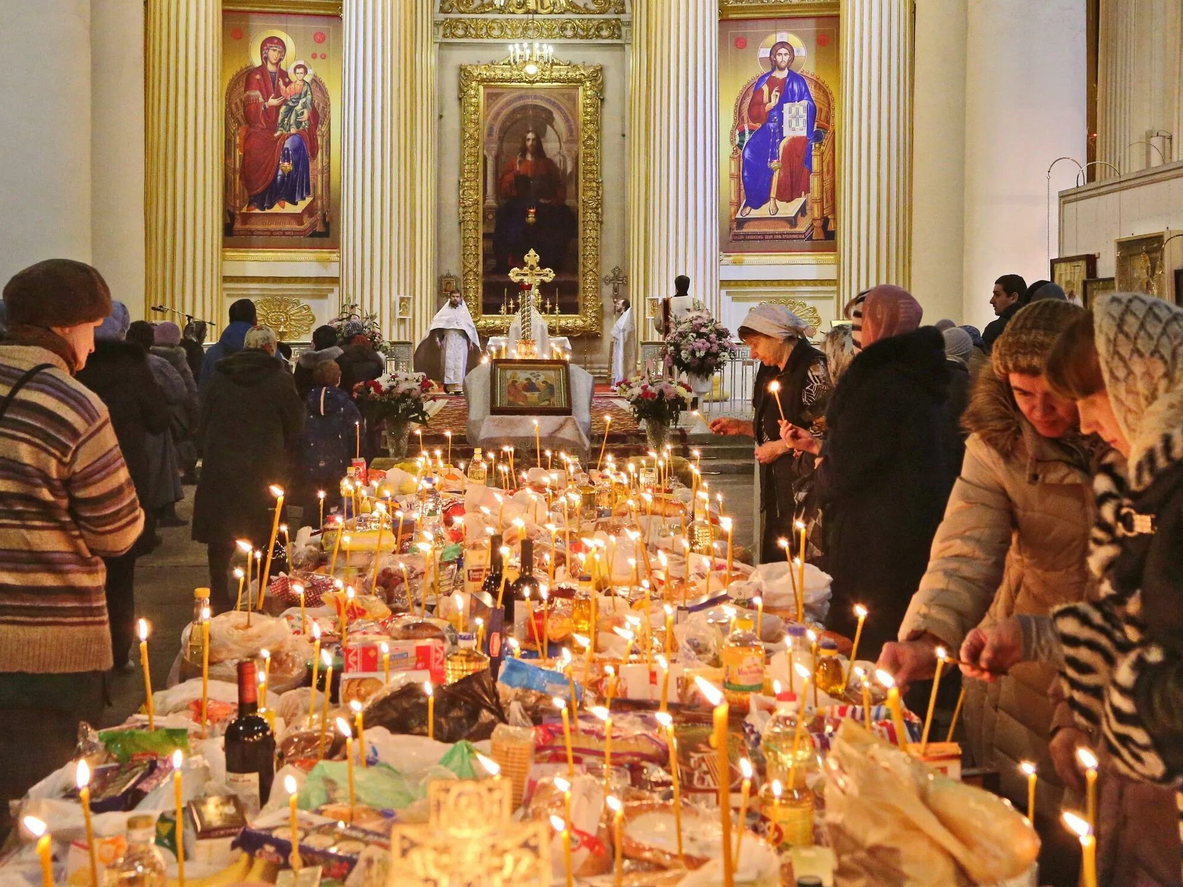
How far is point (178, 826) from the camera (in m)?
2.143
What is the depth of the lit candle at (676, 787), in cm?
223.6
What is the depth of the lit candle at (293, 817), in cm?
218.1
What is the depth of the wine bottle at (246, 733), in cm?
276.0
